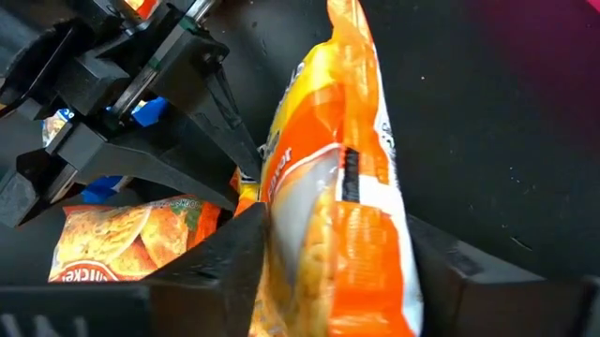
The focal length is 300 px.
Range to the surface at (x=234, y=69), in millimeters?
228
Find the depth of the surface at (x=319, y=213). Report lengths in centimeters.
7.7
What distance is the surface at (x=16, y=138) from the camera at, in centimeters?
35.7
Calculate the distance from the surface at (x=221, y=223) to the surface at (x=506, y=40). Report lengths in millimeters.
179
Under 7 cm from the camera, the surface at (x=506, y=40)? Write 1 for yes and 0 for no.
0
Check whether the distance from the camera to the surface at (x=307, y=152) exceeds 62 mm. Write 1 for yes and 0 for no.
1
